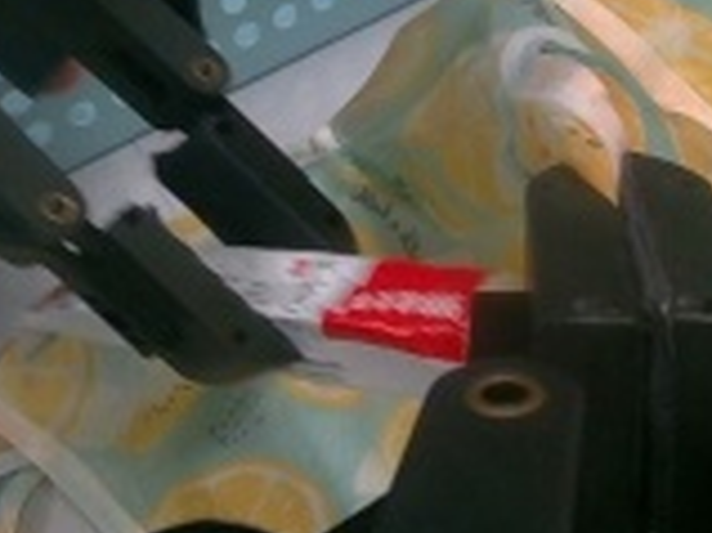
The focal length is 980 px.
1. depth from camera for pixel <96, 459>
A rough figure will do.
274mm
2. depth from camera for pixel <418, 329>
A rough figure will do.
156mm
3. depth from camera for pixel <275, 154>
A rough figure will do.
196mm
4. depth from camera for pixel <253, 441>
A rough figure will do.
272mm
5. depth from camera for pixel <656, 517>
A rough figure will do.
80mm
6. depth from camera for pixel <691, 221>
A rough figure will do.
91mm
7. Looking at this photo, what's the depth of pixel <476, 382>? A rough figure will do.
74mm
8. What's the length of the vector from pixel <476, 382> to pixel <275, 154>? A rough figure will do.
128mm
